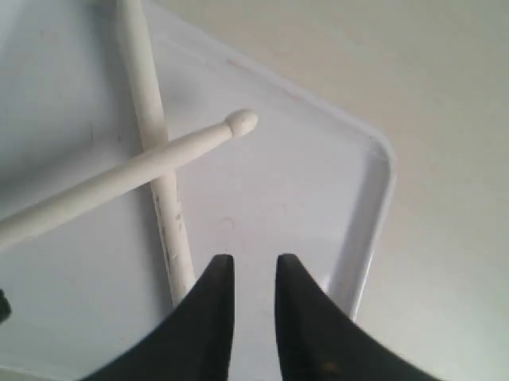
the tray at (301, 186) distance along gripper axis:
13.2 cm
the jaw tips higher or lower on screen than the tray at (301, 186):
lower
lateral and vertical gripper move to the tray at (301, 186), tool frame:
right by 3.1 cm, down by 2.2 cm
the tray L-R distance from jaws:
right by 3.1 cm
